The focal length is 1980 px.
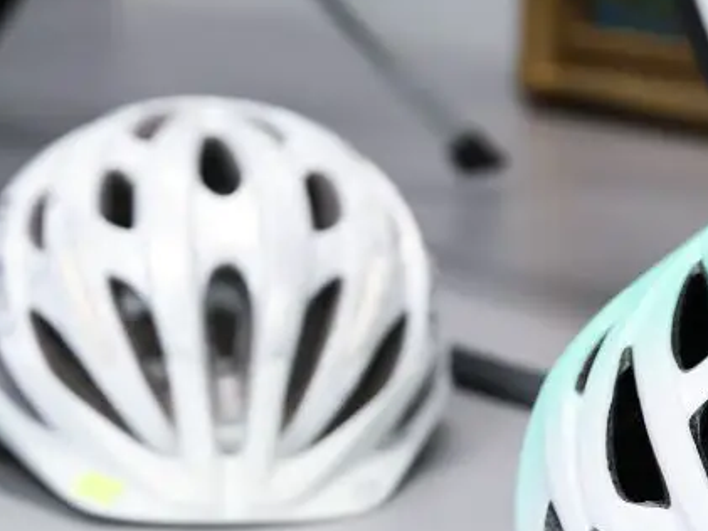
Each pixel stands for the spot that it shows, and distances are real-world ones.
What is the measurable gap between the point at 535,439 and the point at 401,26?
4.72 feet

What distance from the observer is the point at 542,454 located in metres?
0.70

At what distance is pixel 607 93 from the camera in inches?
70.5

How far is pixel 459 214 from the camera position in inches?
54.9

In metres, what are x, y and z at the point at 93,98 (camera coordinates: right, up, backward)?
(-0.24, 0.15, -1.82)

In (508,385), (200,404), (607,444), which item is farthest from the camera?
(508,385)

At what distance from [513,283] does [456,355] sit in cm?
13

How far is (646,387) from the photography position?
68 centimetres

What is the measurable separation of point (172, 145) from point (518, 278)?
360 millimetres

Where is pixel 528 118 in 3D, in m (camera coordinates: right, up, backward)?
(0.15, 0.13, -1.77)

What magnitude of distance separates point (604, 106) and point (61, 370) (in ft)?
3.18

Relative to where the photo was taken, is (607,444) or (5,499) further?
(5,499)

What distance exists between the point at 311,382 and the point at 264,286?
0.05 m

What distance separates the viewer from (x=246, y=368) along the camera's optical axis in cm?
90

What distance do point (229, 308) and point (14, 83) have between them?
0.97 metres

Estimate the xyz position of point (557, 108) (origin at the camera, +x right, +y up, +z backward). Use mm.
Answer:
(184, 143, -1827)

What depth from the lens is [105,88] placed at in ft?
6.08

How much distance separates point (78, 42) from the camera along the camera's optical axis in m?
2.12

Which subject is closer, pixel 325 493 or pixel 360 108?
pixel 325 493

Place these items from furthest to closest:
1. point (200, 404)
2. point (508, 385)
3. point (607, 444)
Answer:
point (508, 385), point (200, 404), point (607, 444)

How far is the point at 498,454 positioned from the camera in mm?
1007

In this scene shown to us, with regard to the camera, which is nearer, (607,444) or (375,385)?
(607,444)

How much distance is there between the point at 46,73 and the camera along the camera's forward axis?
77.1 inches
